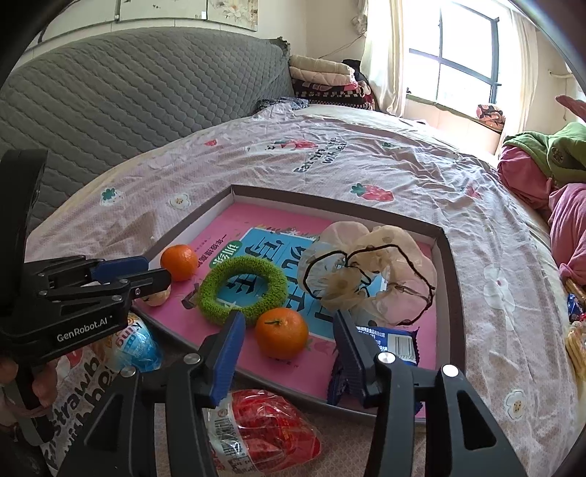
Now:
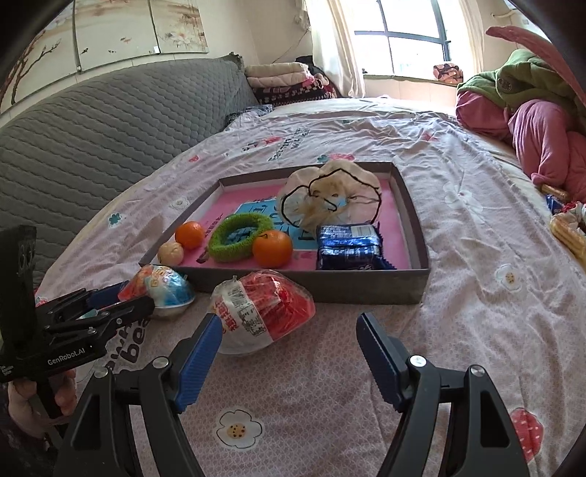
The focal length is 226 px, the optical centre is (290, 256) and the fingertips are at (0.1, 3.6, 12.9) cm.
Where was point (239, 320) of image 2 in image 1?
[228, 465]
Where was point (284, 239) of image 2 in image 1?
[300, 330]
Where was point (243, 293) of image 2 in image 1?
[237, 437]
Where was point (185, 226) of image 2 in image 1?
[174, 251]
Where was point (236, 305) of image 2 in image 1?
[226, 451]
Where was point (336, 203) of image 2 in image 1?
[372, 278]
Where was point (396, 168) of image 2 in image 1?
[445, 235]
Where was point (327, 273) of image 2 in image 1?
[345, 412]
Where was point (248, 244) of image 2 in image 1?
[250, 317]
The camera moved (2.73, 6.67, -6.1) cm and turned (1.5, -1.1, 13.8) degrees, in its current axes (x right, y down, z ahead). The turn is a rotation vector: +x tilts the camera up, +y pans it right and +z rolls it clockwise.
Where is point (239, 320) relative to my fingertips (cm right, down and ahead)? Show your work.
Same point in image 1: (228, 465)
Lens distortion: too large to triangulate
Depth ≈ 12.8 cm
Right of the camera ≈ -3.0 cm
Down from the camera ≈ 3.8 cm
From the fingertips = (right, down, depth) - fingertips = (-3.0, 3.8, 12.8) - (0.1, 3.6, 12.9) = (-3.1, 0.2, -0.1) cm
Would closing now pinch that exact spot? maybe
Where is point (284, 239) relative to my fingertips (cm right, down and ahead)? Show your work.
Same point in image 1: (300, 330)
Lens distortion: small
Without the rotation = (300, 330) rotated by (-1.5, 1.1, -13.8) degrees = (323, 332)
Shift in y = 332 - 239 = 93 px
Pixels from centre = 332 - 256 = 76 px
Depth = (focal length · move down - pixels from centre · move ahead) / shift = (226 · 6.67 - 76 · (-6.1)) / 93 = (1507.42 - (-463.6)) / 93 = 1971.02 / 93 = 21.2 cm
Right of the camera = (x - centre x) · depth / focal length = (284 - 290) · 21.2 / 226 = -0.6 cm
Down from the camera = (y - centre y) · depth / focal length = (239 - 256) · 21.2 / 226 = -1.6 cm
From the fingertips = (right, down, depth) - fingertips = (-0.6, -1.6, 21.2) - (0.1, 3.6, 12.9) = (-0.7, -5.2, 8.3) cm
Would closing now pinch that exact spot? no
